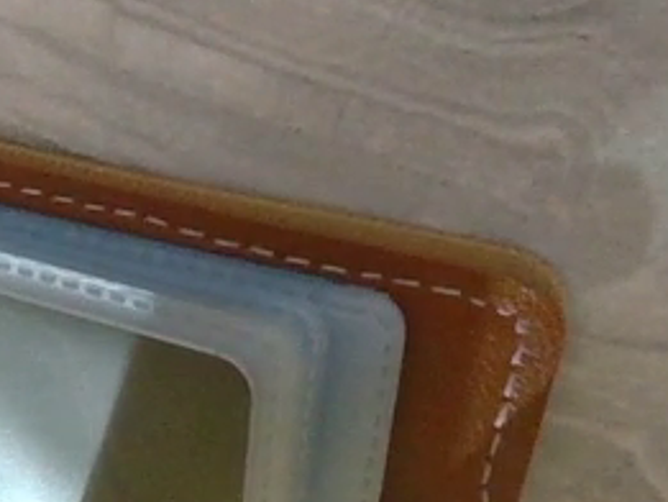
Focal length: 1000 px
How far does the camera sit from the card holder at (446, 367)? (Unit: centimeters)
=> About 9 centimeters from the camera.
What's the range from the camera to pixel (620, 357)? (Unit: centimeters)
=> Its depth is about 8 centimeters.
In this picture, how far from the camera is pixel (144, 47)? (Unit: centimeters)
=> It's 8 centimeters away.
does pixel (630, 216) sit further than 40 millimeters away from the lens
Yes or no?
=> Yes
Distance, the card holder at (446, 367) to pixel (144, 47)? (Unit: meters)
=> That's roughly 0.04 meters.
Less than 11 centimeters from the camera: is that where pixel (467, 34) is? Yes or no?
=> Yes
